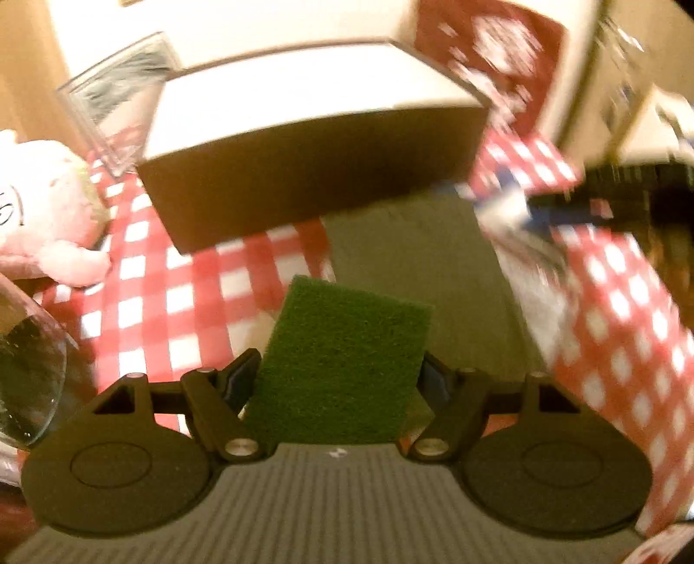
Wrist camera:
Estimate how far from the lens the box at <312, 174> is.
27.7 centimetres

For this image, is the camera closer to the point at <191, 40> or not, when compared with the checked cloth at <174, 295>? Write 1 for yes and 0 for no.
0

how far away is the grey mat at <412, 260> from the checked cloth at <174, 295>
21.5 centimetres

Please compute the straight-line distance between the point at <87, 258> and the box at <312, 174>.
24.7 centimetres

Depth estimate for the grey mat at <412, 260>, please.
24.6 centimetres

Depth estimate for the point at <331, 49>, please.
38.7 centimetres

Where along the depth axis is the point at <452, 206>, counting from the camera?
26.5 centimetres

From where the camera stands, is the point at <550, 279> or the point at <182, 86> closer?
the point at <550, 279>

